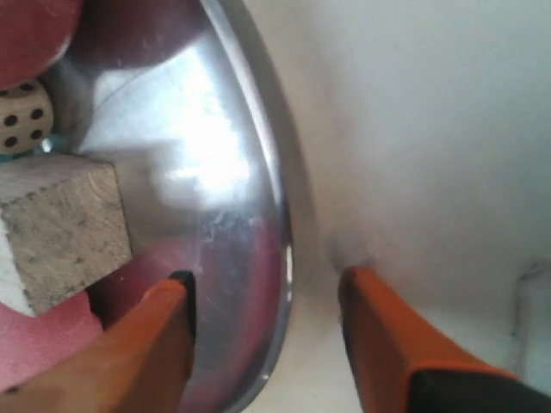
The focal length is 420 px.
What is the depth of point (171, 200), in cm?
16.4
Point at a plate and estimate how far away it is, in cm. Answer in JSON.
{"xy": [189, 163], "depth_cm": 15.1}
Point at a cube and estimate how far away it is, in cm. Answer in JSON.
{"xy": [57, 224], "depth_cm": 15.9}
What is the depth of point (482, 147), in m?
0.10
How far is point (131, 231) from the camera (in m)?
0.19
